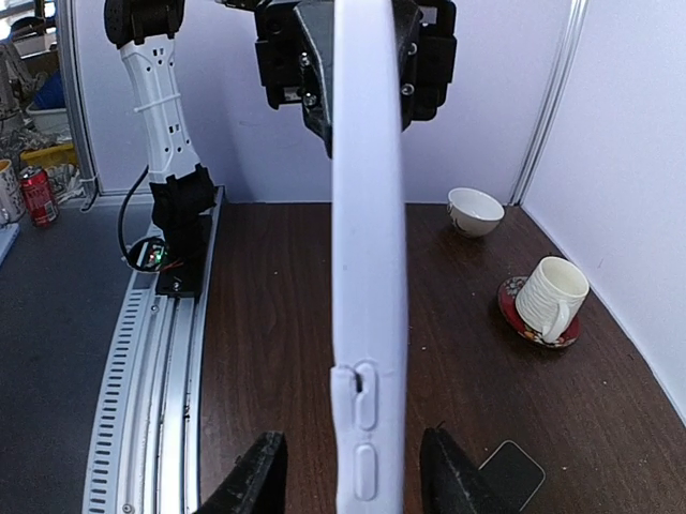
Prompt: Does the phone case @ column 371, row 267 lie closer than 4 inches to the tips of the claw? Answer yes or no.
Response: yes

